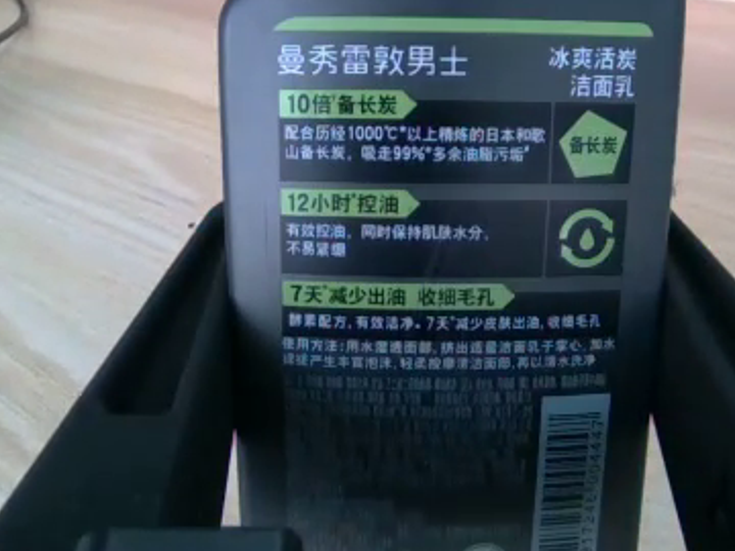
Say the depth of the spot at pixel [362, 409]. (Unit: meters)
I'd estimate 0.093 meters.

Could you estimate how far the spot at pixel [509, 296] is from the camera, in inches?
Roughly 3.5 inches from the viewpoint.

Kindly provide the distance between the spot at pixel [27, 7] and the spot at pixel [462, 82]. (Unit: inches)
It comes to 21.0 inches.

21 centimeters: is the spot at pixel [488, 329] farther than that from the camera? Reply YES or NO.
NO

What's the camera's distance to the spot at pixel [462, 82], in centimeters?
Looks like 8.3 centimeters.

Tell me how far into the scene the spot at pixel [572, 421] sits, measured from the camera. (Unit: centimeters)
I'd estimate 9.3 centimeters.

